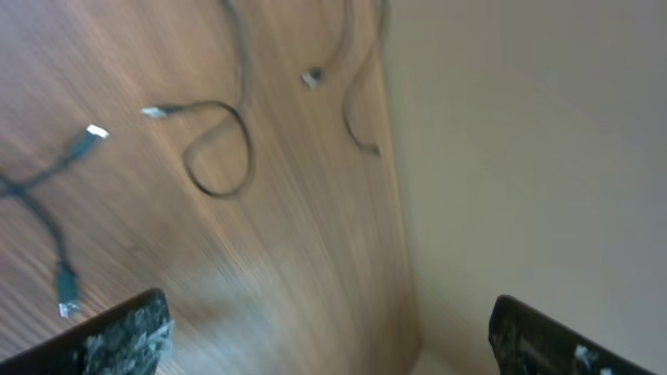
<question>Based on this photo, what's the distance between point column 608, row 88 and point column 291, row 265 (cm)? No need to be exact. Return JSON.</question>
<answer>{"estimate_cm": 48}</answer>
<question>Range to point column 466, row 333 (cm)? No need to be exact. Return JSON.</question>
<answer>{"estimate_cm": 99}</answer>
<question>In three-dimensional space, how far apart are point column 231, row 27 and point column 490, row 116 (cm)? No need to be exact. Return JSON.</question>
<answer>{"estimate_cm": 40}</answer>
